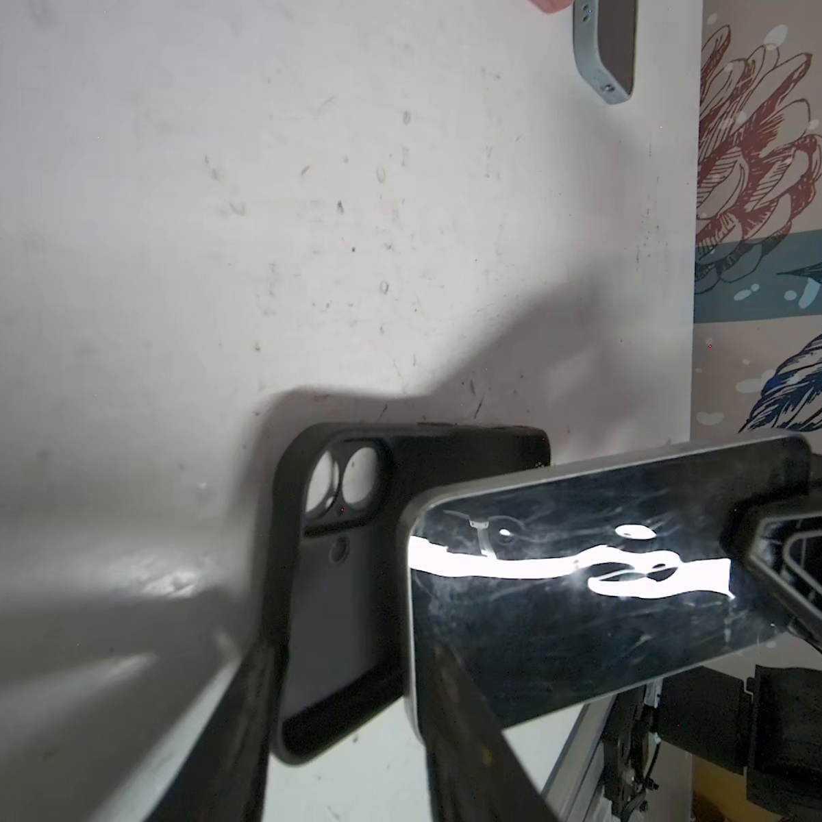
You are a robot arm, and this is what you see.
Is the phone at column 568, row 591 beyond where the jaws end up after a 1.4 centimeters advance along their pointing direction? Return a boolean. true
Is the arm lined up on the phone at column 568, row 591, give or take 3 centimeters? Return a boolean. false
